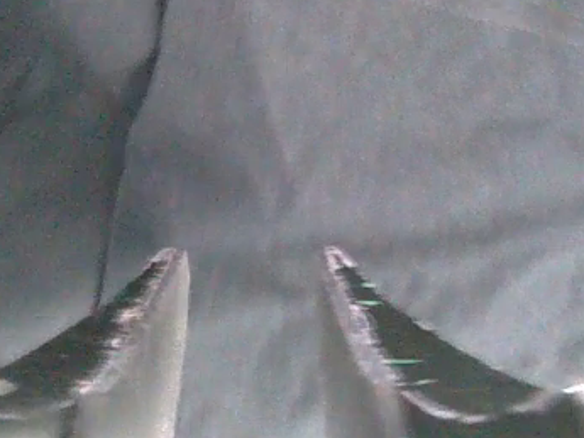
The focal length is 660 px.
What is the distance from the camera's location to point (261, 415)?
8.21 inches

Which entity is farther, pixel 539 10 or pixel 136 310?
pixel 539 10

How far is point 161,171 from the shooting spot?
0.154 metres

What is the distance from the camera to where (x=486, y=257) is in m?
0.210

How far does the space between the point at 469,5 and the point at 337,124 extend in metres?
0.043

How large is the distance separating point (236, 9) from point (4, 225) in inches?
2.78

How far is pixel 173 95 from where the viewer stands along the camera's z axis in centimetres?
14.6

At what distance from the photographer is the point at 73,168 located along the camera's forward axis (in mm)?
145

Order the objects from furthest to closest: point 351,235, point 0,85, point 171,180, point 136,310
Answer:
point 351,235 → point 171,180 → point 0,85 → point 136,310

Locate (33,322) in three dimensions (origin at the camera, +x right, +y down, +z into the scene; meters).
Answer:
(-0.064, 0.025, 0.162)

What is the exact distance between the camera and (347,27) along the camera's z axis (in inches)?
6.08

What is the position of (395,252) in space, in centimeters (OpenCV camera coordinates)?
(3.0, 0.9, 19.5)

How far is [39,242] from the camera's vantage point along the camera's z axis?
0.494ft

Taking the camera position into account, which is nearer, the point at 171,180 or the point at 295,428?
the point at 171,180

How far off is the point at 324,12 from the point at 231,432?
0.422ft

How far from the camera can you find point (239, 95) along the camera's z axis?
15.2cm

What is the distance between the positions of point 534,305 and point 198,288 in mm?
122

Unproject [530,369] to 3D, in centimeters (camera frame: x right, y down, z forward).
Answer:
(8.8, 5.5, 25.4)

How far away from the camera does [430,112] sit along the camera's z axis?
176 millimetres

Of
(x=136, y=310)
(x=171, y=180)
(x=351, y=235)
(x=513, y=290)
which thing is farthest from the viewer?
(x=513, y=290)

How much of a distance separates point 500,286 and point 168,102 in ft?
0.426

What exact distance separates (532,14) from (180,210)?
103mm
